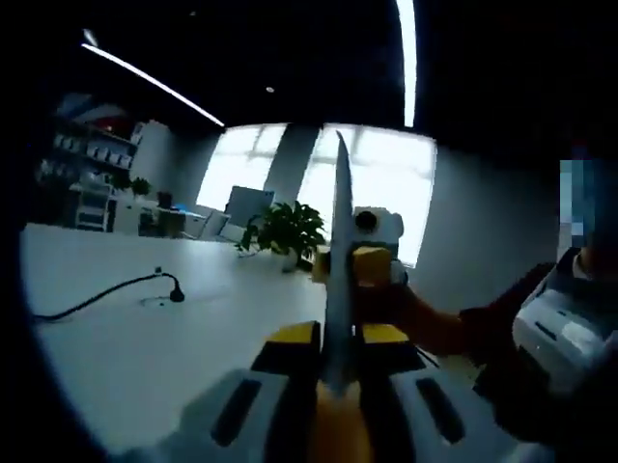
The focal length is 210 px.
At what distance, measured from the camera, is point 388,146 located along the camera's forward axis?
2.667 metres

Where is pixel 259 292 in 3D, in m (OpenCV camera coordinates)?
(-0.216, 0.171, 0.587)

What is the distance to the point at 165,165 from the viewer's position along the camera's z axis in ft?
10.421

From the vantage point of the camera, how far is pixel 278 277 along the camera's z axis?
850mm

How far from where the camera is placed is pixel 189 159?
3620mm

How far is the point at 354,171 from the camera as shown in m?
2.768

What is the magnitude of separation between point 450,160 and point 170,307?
10.319ft

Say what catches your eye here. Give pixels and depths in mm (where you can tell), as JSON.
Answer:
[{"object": "white table", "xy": [145, 357]}, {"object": "black cable", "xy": [104, 292]}, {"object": "potted plant", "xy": [282, 230], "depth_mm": 1019}]

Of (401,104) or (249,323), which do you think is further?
(401,104)

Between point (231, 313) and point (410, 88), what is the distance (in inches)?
89.73

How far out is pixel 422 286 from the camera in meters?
2.332

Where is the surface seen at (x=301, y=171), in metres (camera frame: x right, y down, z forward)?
(-0.416, -1.014, 2.973)

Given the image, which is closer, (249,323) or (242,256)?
(249,323)

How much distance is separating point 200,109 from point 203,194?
1.794 m

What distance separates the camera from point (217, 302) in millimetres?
416

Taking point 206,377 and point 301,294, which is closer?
point 206,377

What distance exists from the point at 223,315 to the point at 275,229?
667mm

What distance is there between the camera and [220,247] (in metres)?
1.054
